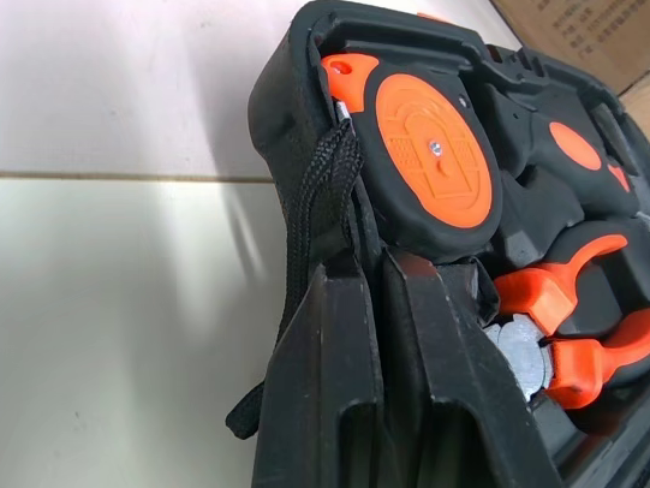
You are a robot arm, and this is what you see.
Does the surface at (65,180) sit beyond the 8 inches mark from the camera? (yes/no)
no
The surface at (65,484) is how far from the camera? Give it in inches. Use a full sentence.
Along the camera's viewing axis, the surface at (65,484) is 3.4 inches out.
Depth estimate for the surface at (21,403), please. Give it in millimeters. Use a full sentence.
The distance from the camera to the surface at (21,403) is 90 millimeters.
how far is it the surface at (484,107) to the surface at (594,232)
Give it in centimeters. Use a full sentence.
A string stretched from the surface at (484,107) to the surface at (594,232) would measure 5.7 centimeters.
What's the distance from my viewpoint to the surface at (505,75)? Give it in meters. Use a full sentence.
The estimated depth of the surface at (505,75) from the camera is 0.167 meters.
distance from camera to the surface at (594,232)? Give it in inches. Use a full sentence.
Measured from the camera, the surface at (594,232) is 6.3 inches away.
